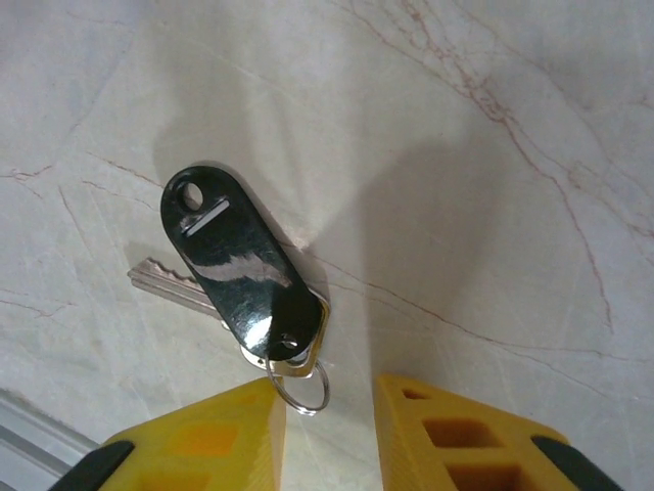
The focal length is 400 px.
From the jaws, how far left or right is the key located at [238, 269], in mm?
20 mm to the left
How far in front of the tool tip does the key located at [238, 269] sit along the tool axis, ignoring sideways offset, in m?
0.010 m
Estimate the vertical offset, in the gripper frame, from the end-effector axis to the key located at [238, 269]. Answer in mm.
29 mm up
